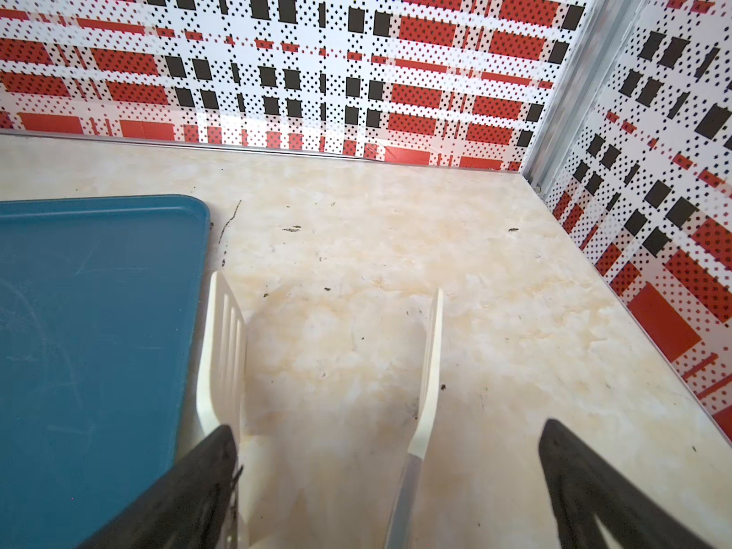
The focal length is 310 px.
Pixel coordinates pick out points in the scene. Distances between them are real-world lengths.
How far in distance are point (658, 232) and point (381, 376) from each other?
31.7 centimetres

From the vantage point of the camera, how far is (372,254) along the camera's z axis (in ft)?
0.922

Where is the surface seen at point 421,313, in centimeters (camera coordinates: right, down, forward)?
(4.4, 2.8, 24.0)

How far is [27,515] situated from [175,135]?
42.1cm

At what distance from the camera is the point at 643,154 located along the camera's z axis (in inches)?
12.22

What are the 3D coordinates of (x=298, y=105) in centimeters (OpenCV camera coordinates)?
(-9.0, -21.6, 42.1)

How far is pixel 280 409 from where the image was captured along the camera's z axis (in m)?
0.184

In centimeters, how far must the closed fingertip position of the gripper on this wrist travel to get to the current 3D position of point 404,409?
10.0

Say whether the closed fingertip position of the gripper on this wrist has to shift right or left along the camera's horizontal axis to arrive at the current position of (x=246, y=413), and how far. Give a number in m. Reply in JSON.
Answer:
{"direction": "left", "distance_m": 0.072}

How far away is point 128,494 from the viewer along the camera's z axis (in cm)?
14.9

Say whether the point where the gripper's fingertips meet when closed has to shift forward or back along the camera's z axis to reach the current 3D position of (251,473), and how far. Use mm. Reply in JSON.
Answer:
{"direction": "forward", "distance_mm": 67}

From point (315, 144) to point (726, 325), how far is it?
1.577 feet

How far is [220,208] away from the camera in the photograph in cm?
30.7

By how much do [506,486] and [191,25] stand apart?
0.506 m

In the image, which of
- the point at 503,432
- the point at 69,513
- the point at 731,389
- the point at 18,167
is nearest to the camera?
the point at 69,513

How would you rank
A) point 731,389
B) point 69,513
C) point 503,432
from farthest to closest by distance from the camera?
point 731,389, point 503,432, point 69,513

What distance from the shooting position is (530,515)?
157 millimetres

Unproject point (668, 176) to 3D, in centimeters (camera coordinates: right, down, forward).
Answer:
(29.9, -9.0, 28.4)

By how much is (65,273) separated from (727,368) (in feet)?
1.697

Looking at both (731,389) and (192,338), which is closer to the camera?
(192,338)

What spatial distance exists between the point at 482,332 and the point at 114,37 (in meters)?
0.499

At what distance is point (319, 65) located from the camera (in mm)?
389

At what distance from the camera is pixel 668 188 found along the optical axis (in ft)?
0.933

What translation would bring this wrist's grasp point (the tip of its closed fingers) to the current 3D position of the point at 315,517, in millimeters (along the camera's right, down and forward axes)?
(-28, 61, 57)

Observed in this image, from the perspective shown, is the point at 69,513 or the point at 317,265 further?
the point at 317,265

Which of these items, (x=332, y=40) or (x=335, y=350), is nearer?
(x=335, y=350)

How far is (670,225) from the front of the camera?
28.3 centimetres
